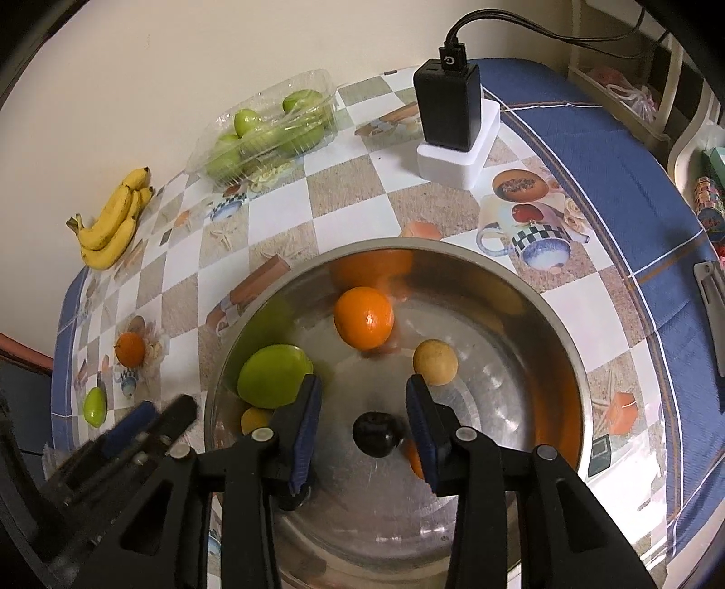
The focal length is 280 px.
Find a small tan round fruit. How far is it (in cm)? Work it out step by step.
Location: (434, 359)
Edges: (435, 339), (435, 385)
Size in pixels = 385 - 339 = 46 px
Actual size ~ 2.5 cm
Distance = focal length * actual size / size in pixels = 280 * 2.5 / 46 = 15.2 cm
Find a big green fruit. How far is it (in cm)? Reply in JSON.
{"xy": [248, 119], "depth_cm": 27.5}
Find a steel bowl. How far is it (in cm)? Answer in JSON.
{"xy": [371, 524], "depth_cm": 13.8}
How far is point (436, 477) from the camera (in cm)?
6.2
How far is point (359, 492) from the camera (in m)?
0.147
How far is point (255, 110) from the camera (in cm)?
27.8
